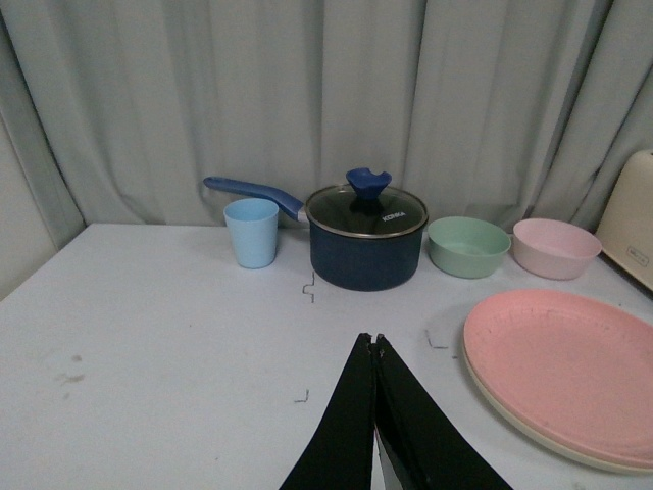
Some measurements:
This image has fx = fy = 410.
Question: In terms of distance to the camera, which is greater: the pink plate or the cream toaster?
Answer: The cream toaster.

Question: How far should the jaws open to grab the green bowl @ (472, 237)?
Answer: 11.4 cm.

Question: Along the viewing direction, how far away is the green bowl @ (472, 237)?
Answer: 64.3 cm.

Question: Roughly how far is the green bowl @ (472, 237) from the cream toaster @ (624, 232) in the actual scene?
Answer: 21.0 cm.

